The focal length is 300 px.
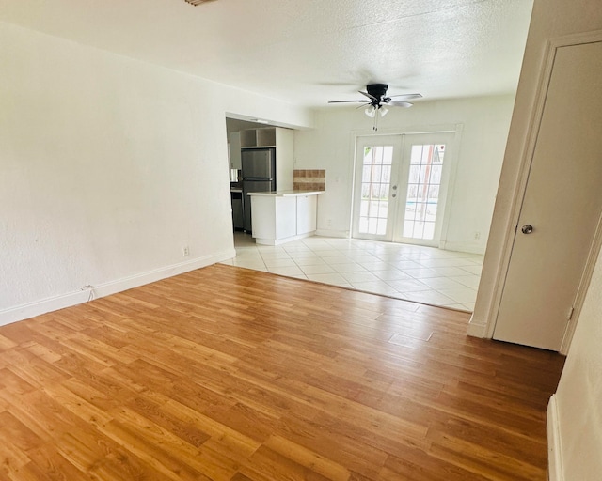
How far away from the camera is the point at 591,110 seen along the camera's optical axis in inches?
71.9

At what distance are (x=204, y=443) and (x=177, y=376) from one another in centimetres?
58

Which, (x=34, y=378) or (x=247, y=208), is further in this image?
(x=247, y=208)

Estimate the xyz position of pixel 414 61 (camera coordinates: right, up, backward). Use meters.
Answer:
(1.11, 1.75, -2.96)

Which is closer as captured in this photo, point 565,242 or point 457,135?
point 565,242

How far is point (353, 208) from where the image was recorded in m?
5.86

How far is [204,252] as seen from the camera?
410cm

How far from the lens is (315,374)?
6.29ft

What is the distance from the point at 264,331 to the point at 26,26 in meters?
2.98

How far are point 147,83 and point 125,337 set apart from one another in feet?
8.32

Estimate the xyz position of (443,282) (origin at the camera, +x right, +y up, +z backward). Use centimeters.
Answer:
(168, -49, -357)

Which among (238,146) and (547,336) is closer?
(547,336)

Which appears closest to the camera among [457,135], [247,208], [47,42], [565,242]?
[565,242]

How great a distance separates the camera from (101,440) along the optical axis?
143 centimetres

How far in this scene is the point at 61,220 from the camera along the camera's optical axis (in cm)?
271

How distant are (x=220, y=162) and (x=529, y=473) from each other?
407 centimetres

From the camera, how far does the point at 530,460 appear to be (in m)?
1.34

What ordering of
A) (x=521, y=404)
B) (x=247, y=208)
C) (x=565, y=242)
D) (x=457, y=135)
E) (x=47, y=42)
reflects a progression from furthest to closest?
(x=247, y=208), (x=457, y=135), (x=47, y=42), (x=565, y=242), (x=521, y=404)

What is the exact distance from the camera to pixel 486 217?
4680 millimetres

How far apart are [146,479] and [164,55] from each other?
3.29 m

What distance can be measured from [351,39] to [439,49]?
0.82 m

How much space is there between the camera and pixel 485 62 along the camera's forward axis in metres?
2.97

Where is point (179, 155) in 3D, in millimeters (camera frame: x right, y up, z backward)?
(-1441, 1007, -3582)
